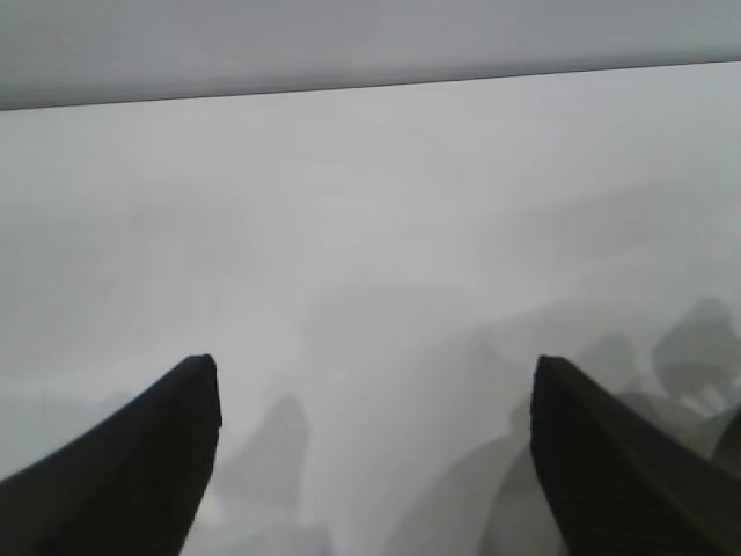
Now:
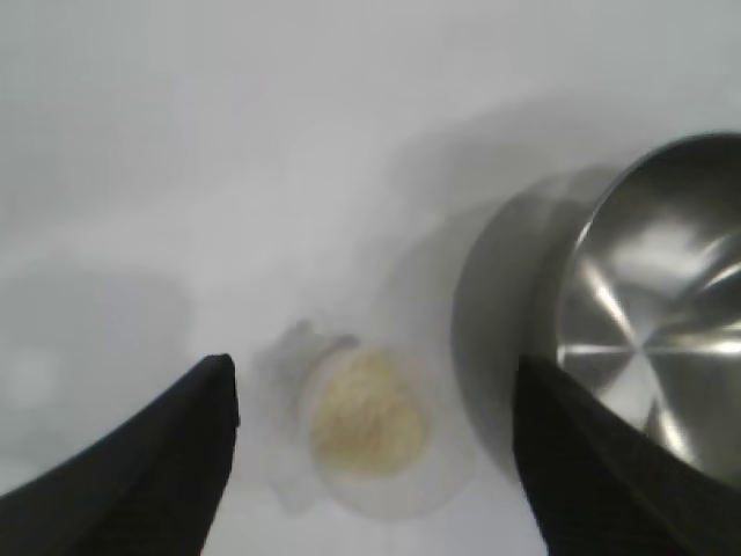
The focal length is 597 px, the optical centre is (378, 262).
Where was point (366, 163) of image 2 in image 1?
[338, 421]
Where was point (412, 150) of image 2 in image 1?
[392, 404]
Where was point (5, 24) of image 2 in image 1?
out of view
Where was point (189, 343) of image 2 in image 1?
out of view
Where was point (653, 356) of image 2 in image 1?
out of view
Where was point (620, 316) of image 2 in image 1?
out of view
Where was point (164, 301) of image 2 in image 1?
out of view
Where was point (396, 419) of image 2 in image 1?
out of view
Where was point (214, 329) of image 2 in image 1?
out of view
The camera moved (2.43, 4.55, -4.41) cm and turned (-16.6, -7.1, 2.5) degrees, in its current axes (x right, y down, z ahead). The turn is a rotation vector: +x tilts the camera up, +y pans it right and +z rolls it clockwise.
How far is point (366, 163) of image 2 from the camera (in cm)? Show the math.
Match in image 1: (338, 421)
Lens distortion: small
Corrected for the turn = (338, 421) rotated by (16.6, 7.1, -2.5) degrees = (416, 244)
Disparity in y = 244 - 163 = 81 px
Pixels from centre = 244 - 262 = -18 px
Depth = (focal length * move down - pixels from centre * move ahead) / disparity = (597 * 4.55 - (-18) * (-4.41)) / 81 = (2716.35 - 79.38) / 81 = 2636.97 / 81 = 32.6 cm
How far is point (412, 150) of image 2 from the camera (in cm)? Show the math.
Match in image 1: (392, 404)
Lens distortion: small
Corrected for the turn = (392, 404) rotated by (16.6, 7.1, -2.5) degrees = (468, 226)
Disparity in y = 226 - 150 = 76 px
Pixels from centre = 226 - 262 = -36 px
Depth = (focal length * move down - pixels from centre * move ahead) / disparity = (597 * 4.55 - (-36) * (-4.41)) / 76 = (2716.35 - 158.76) / 76 = 2557.59 / 76 = 33.7 cm
